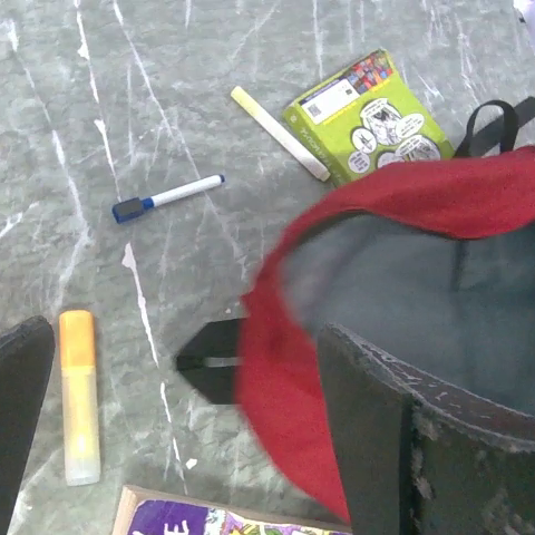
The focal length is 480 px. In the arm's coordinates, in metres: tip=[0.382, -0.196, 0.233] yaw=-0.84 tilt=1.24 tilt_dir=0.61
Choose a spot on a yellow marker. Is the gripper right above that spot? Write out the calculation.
Yellow marker: pixel (78, 396)
Spot straight below the gripper: (99, 387)
Error right in the image: about -0.014 m
Error up in the image: about -0.006 m
Image right, in the arm's axes = (cos(yaw), sin(yaw)) = (cos(-0.84), sin(-0.84)) = (0.667, -0.745)
Image up, in the arm's axes = (-sin(yaw), cos(yaw)) = (0.745, 0.667)
Move = error right * image right + error up * image up = -0.014 * (0.667, -0.745) + (-0.006) * (0.745, 0.667) = (-0.014, 0.006) m
Goal = tip + move = (0.382, -0.196) + (-0.014, 0.006) = (0.368, -0.190) m
Length of the move = sqrt((-0.014)^2 + 0.006^2) = 0.015 m
Lined up (within 0.02 m)? 0.015 < 0.02, so yes
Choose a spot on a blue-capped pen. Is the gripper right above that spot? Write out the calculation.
Blue-capped pen: pixel (166, 197)
Spot straight below the gripper: (99, 387)
Error right in the image: about 0.044 m
Error up in the image: about 0.157 m
Image right, in the arm's axes = (cos(yaw), sin(yaw)) = (cos(-0.84), sin(-0.84)) = (0.667, -0.745)
Image up, in the arm's axes = (-sin(yaw), cos(yaw)) = (0.745, 0.667)
Move = error right * image right + error up * image up = 0.044 * (0.667, -0.745) + 0.157 * (0.745, 0.667) = (0.146, 0.072) m
Goal = tip + move = (0.382, -0.196) + (0.146, 0.072) = (0.528, -0.124) m
Length of the move = sqrt(0.146^2 + 0.072^2) = 0.163 m
Lined up (within 0.02 m)? 0.163 >= 0.02, so no
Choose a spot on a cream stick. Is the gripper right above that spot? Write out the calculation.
Cream stick: pixel (279, 133)
Spot straight below the gripper: (99, 387)
Error right in the image: about 0.149 m
Error up in the image: about 0.240 m
Image right, in the arm's axes = (cos(yaw), sin(yaw)) = (cos(-0.84), sin(-0.84)) = (0.667, -0.745)
Image up, in the arm's axes = (-sin(yaw), cos(yaw)) = (0.745, 0.667)
Move = error right * image right + error up * image up = 0.149 * (0.667, -0.745) + 0.240 * (0.745, 0.667) = (0.278, 0.049) m
Goal = tip + move = (0.382, -0.196) + (0.278, 0.049) = (0.660, -0.147) m
Length of the move = sqrt(0.278^2 + 0.049^2) = 0.282 m
Lined up (within 0.02 m)? 0.282 >= 0.02, so no
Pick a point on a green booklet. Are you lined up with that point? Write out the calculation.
Green booklet: pixel (367, 115)
Spot straight below the gripper: (99, 387)
Error right in the image: about 0.237 m
Error up in the image: about 0.268 m
Image right, in the arm's axes = (cos(yaw), sin(yaw)) = (cos(-0.84), sin(-0.84)) = (0.667, -0.745)
Image up, in the arm's axes = (-sin(yaw), cos(yaw)) = (0.745, 0.667)
Move = error right * image right + error up * image up = 0.237 * (0.667, -0.745) + 0.268 * (0.745, 0.667) = (0.358, 0.002) m
Goal = tip + move = (0.382, -0.196) + (0.358, 0.002) = (0.740, -0.194) m
Length of the move = sqrt(0.358^2 + 0.002^2) = 0.358 m
Lined up (within 0.02 m)? 0.358 >= 0.02, so no
